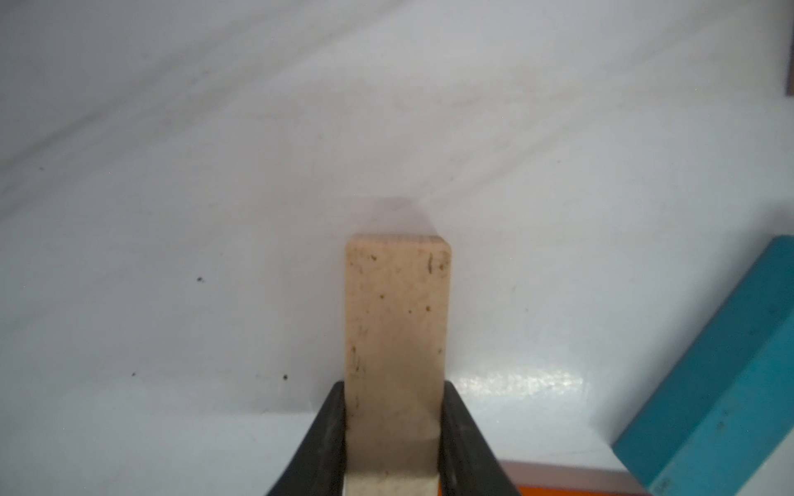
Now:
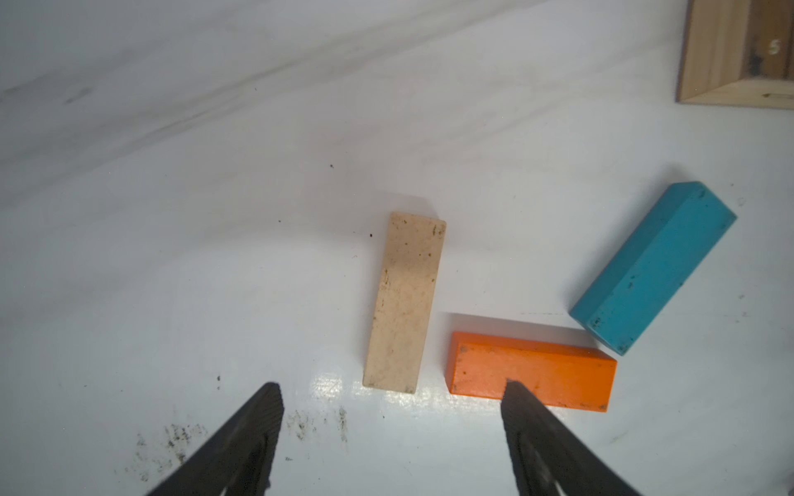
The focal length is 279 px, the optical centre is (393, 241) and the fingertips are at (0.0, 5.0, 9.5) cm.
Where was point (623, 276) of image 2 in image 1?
[707, 412]
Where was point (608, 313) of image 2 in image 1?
[683, 470]
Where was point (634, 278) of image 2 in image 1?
[727, 414]
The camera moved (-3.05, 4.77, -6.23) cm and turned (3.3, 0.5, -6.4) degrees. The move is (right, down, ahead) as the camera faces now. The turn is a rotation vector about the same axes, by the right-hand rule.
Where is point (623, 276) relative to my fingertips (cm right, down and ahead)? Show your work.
Same point in image 1: (707, 412)
Lens distortion: small
Corrected for the turn = (707, 412) rotated by (-3.3, -0.5, 6.4) degrees = (692, 469)
Shift in y = 469 - 276 = 193 px
Pixels from centre = 469 - 241 = 228 px
Depth = (focal length * move down - pixels from centre * move ahead) / shift = (279 * 4.77 - 228 * (-6.23)) / 193 = (1330.83 - (-1420.44)) / 193 = 2751.27 / 193 = 14.3 cm
Right of the camera = (x - centre x) * depth / focal length = (623 - 393) * 14.3 / 279 = 11.8 cm
Down from the camera = (y - centre y) * depth / focal length = (276 - 241) * 14.3 / 279 = 1.8 cm
Offset = (right, down, depth) - fingertips = (11.8, 1.8, 14.3) - (0.0, 5.0, 9.5) = (11.8, -3.2, 4.8) cm
Between the fingers? no
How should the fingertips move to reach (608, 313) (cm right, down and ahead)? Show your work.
Same point in image 1: (683, 470)
Lens distortion: small
Corrected for the turn = (683, 470) rotated by (-3.3, -0.5, 6.4) degrees = (664, 529)
Shift in y = 529 - 313 = 216 px
Pixels from centre = 529 - 241 = 288 px
Depth = (focal length * move down - pixels from centre * move ahead) / shift = (279 * 4.77 - 288 * (-6.23)) / 216 = (1330.83 - (-1794.24)) / 216 = 3125.07 / 216 = 14.5 cm
Right of the camera ~ 11.3 cm
Down from the camera ~ 3.5 cm
Offset = (right, down, depth) - fingertips = (11.3, 3.5, 14.5) - (0.0, 5.0, 9.5) = (11.3, -1.5, 5.0) cm
Between the fingers? no
